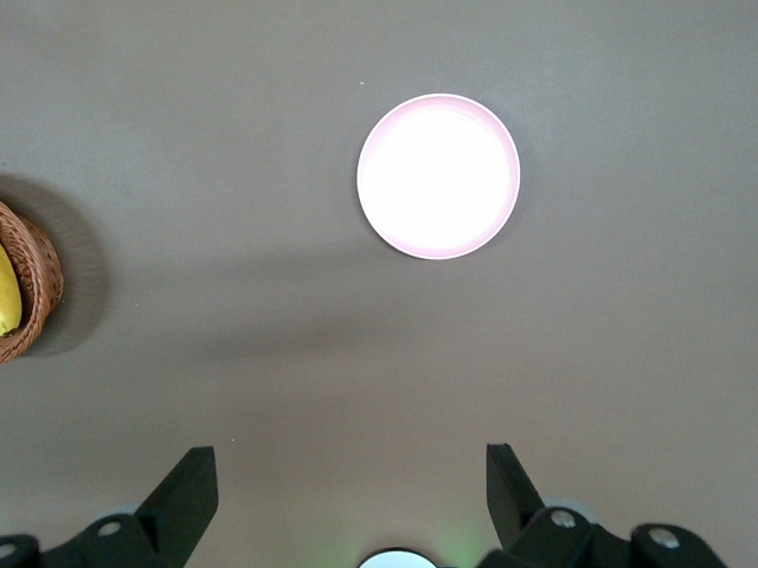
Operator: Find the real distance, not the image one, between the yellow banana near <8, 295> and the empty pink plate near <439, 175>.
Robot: 0.571 m
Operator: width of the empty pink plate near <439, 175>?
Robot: 0.198 m
